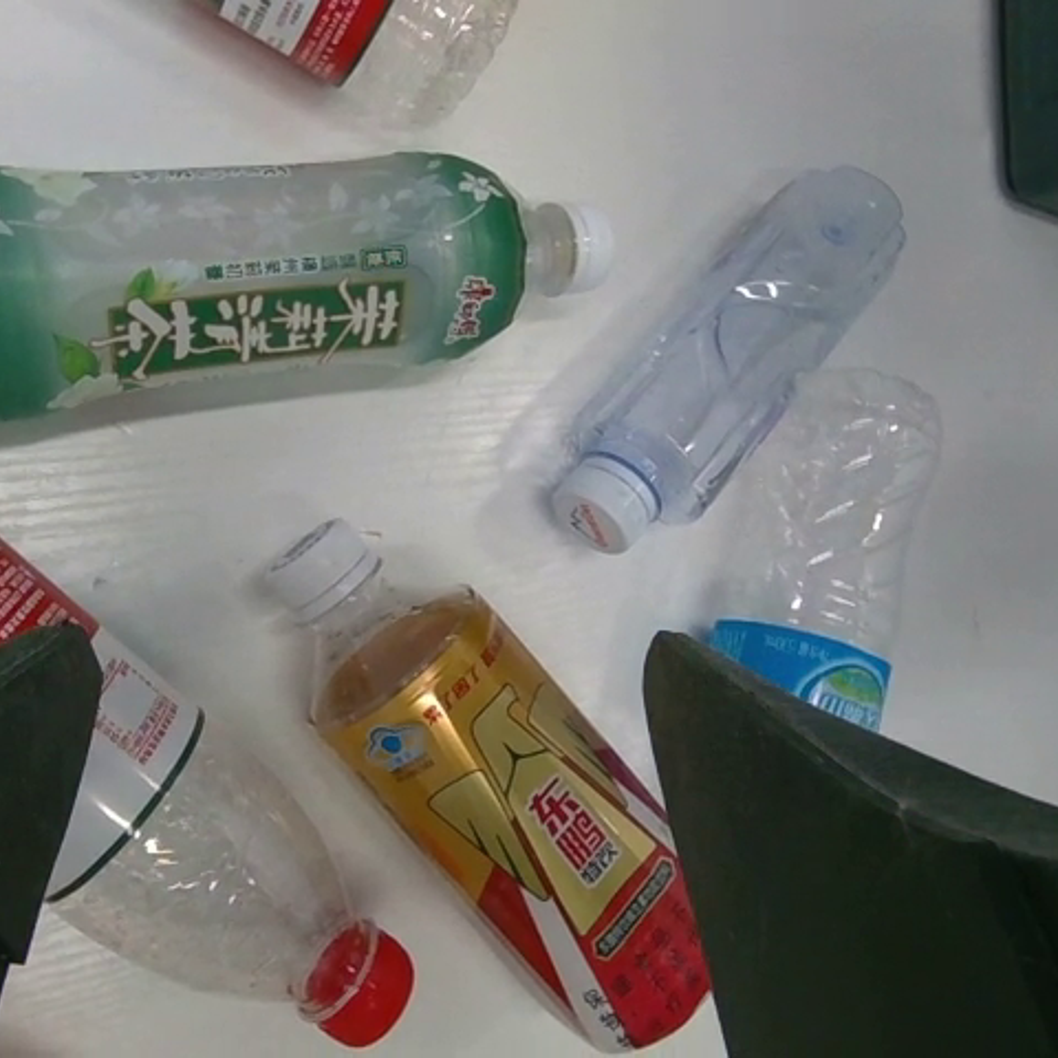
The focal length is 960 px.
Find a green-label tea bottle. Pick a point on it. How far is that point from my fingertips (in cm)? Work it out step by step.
Where the fingertips would meet: pixel (366, 646), depth ≈ 14.9 cm
Green-label tea bottle: pixel (89, 285), depth ≈ 23.2 cm
Forward = object depth - fingertip depth = 23.2 - 14.9 = 8.3 cm
Right of the fingertips ≈ -7.0 cm
Down from the fingertips ≈ -7.8 cm
Distance = sqrt(forward^2 + right^2 + down^2) = sqrt(8.3^2 + (-7.0)^2 + (-7.8)^2) = 13.4 cm
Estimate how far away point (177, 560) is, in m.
0.299
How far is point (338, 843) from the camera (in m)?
0.315
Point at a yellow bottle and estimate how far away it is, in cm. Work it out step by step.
Pixel: (444, 715)
Opposite edges: (296, 547), (698, 1004)
Span in the image = sqrt((698 - 296)^2 + (1004 - 547)^2) = 609 px
Physical span ≈ 18.2 cm
Distance from the camera = focal length * physical span / span in the image = 960 * 18.2 / 609 = 28.7 cm
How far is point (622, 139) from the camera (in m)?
0.379
